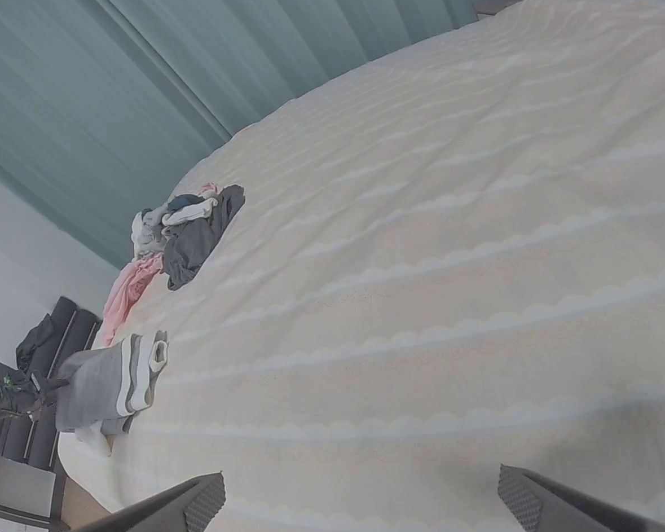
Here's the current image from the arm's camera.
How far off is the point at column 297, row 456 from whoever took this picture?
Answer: 224 millimetres
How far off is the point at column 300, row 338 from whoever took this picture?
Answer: 311 millimetres
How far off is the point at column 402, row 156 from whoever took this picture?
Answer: 441 millimetres
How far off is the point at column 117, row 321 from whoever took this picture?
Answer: 734 millimetres
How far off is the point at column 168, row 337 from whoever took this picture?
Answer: 500 millimetres
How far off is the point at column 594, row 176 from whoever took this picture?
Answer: 230 millimetres
